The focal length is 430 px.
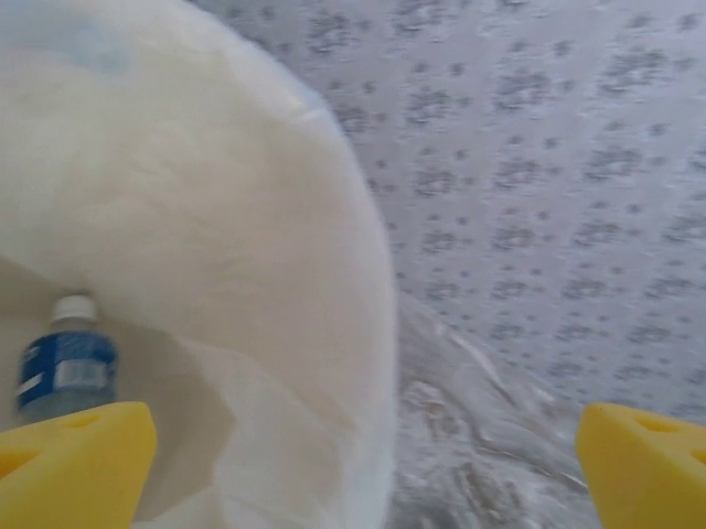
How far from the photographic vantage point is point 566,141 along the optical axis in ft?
1.351

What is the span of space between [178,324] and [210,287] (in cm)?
4.6

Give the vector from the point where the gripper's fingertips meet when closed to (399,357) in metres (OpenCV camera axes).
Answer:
(0.051, 0.081, 0.450)

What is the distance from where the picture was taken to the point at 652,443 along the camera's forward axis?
2.78 inches

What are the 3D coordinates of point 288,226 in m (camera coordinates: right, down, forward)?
(-0.030, -0.017, 0.189)

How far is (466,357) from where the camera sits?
0.601m

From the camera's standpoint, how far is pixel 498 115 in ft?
1.353

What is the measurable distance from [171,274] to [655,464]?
0.762ft

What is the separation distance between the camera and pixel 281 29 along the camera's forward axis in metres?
0.412

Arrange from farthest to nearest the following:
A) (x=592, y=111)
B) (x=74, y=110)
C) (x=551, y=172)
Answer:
(x=551, y=172), (x=592, y=111), (x=74, y=110)

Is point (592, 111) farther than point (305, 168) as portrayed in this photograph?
Yes

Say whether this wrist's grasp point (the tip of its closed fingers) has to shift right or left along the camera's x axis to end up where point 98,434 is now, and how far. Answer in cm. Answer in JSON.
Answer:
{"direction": "left", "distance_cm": 4.8}

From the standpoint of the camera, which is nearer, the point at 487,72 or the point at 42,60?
the point at 42,60

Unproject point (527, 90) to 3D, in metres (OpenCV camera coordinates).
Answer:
(0.154, -0.158, 0.390)

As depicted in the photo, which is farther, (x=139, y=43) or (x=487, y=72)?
(x=487, y=72)

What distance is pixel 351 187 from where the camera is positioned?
173 millimetres

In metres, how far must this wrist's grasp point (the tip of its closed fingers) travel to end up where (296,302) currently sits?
0.099

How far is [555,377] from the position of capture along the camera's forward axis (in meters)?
0.659

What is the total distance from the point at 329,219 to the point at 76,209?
0.156 metres

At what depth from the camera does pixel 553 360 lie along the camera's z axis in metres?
0.635

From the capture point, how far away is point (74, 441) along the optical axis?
72 millimetres

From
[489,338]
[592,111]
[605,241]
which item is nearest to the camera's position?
[592,111]

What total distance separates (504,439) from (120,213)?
52.1cm

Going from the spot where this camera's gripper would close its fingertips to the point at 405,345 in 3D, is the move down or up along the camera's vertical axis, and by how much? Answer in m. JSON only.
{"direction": "down", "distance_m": 0.068}

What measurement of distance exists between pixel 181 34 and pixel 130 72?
1.17 inches

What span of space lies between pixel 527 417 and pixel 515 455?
0.067 metres

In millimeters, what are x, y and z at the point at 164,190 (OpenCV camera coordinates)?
(-97, -38, 216)
